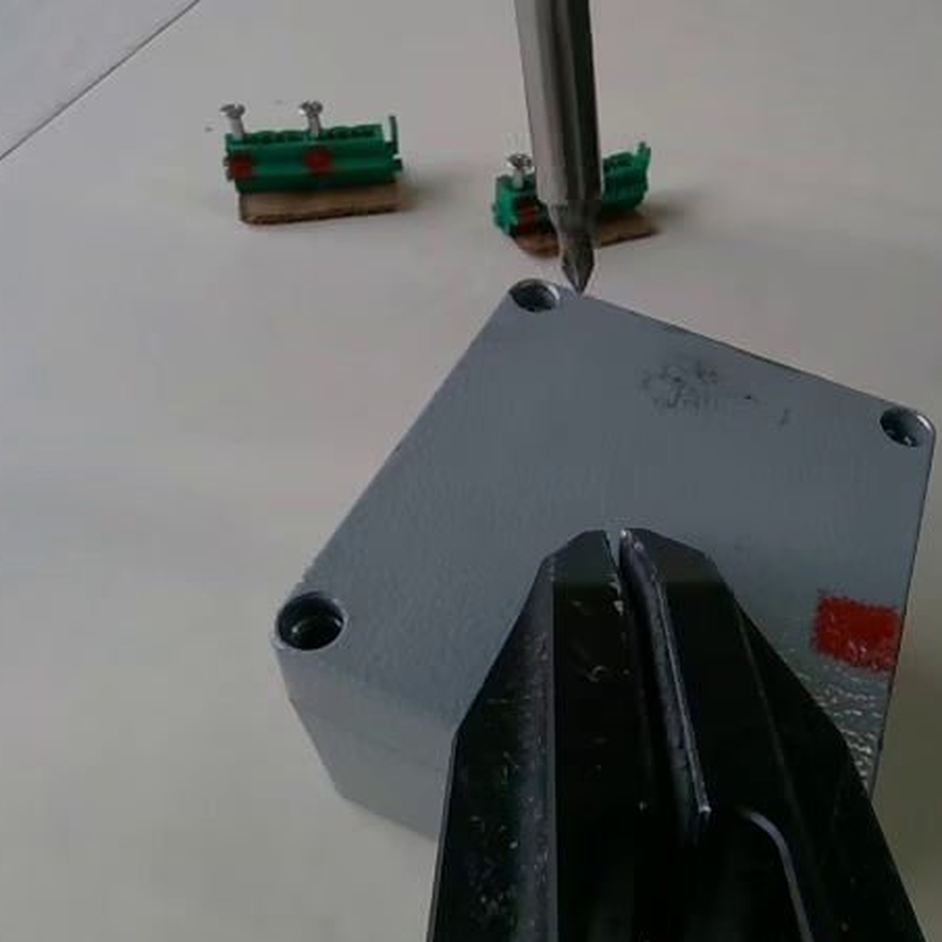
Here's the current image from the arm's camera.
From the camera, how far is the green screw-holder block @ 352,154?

Approx. 22.7 cm

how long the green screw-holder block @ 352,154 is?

Approx. 4.7 cm

